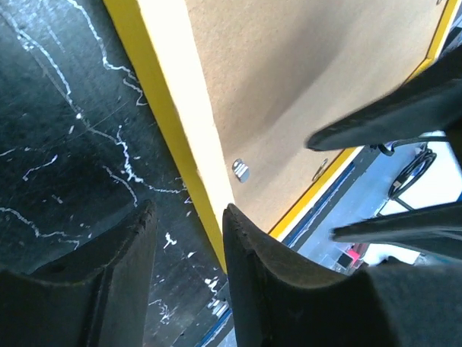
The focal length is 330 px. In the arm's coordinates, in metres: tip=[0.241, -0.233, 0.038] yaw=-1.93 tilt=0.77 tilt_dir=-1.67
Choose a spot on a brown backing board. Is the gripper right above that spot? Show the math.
Brown backing board: at (310, 46)
Spot straight below the gripper: (157, 182)
Gap right in the image: about 0.099 m
Gap up in the image: about 0.047 m
Image right, in the arm's axes = (cos(yaw), sin(yaw)) = (cos(-1.93), sin(-1.93)) = (-0.352, -0.936)
Image up, in the arm's axes = (-sin(yaw), cos(yaw)) = (0.936, -0.352)
Move = gap right * image right + gap up * image up = 0.099 * (-0.352, -0.936) + 0.047 * (0.936, -0.352) = (0.009, -0.109) m
New position = tip + move = (0.241, -0.233) + (0.009, -0.109) = (0.250, -0.342) m
Distance to move = sqrt(0.009^2 + (-0.109)^2) = 0.109 m
Lined up (within 0.02 m)? 0.109 >= 0.02, so no
